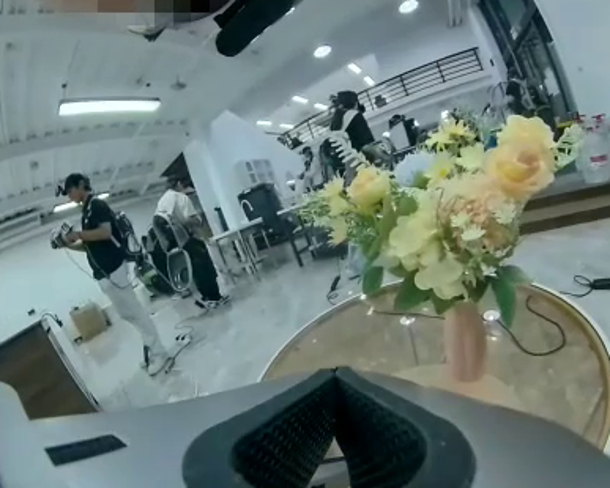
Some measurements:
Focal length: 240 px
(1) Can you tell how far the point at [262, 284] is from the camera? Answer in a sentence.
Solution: From the lens, the point at [262, 284] is about 2.95 metres away.
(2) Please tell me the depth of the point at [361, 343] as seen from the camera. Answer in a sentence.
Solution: From the look of it, the point at [361, 343] is 0.56 metres from the camera.
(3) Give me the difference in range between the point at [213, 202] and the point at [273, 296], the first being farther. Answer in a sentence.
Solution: The distance from the camera to the point at [213, 202] exceeds that to the point at [273, 296] by 1.81 metres.
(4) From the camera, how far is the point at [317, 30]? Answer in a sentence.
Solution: The point at [317, 30] is at a depth of 2.30 metres.
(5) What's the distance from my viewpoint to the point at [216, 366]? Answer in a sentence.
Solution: The point at [216, 366] sits 1.40 metres from the camera.
